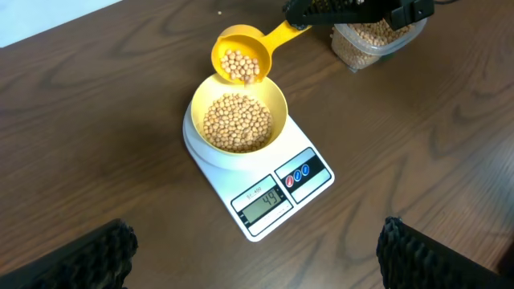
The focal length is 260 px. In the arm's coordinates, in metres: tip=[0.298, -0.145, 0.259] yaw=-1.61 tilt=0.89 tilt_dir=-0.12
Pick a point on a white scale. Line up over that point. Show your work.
White scale: pixel (267, 184)
Where the gripper would land: (235, 255)
Error right in the image ≈ 0.038 m
Error up in the image ≈ 0.090 m
Image right, in the arm's axes = (cos(yaw), sin(yaw)) = (cos(-1.61), sin(-1.61)) = (-0.039, -0.999)
Image up, in the arm's axes = (-sin(yaw), cos(yaw)) = (0.999, -0.039)
Move = error right × image right + error up × image up = 0.038 × (-0.039, -0.999) + 0.090 × (0.999, -0.039) = (0.088, -0.041) m
Target = tip + move = (0.298, -0.145) + (0.088, -0.041) = (0.386, -0.186) m
Length of the move = √(0.088² + (-0.041)²) = 0.097 m
Lined up to begin with (within 0.02 m)? 0.097 ≥ 0.02, so no
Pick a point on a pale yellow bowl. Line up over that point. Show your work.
Pale yellow bowl: pixel (214, 87)
Where the gripper would land: (235, 255)
Error right in the image ≈ -0.040 m
Error up in the image ≈ 0.203 m
Image right, in the arm's axes = (cos(yaw), sin(yaw)) = (cos(-1.61), sin(-1.61)) = (-0.039, -0.999)
Image up, in the arm's axes = (-sin(yaw), cos(yaw)) = (0.999, -0.039)
Move = error right × image right + error up × image up = -0.040 × (-0.039, -0.999) + 0.203 × (0.999, -0.039) = (0.204, 0.032) m
Target = tip + move = (0.298, -0.145) + (0.204, 0.032) = (0.502, -0.113) m
Length of the move = √(0.204² + 0.032²) = 0.206 m
Lined up to begin with (within 0.02 m)? 0.206 ≥ 0.02, so no
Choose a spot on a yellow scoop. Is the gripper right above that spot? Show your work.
Yellow scoop: pixel (242, 37)
Where the gripper would land: (235, 255)
Error right in the image ≈ -0.008 m (as if seen from straight overhead; perspective puts the point's pixel right of the landing spot)
Error up in the image ≈ 0.199 m
Image right, in the arm's axes = (cos(yaw), sin(yaw)) = (cos(-1.61), sin(-1.61)) = (-0.039, -0.999)
Image up, in the arm's axes = (-sin(yaw), cos(yaw)) = (0.999, -0.039)
Move = error right × image right + error up × image up = -0.008 × (-0.039, -0.999) + 0.199 × (0.999, -0.039) = (0.199, 0.000) m
Target = tip + move = (0.298, -0.145) + (0.199, 0.000) = (0.497, -0.145) m
Length of the move = √(0.199² + 0.000²) = 0.199 m
Lined up (within 0.02 m)? 0.199 ≥ 0.02, so no
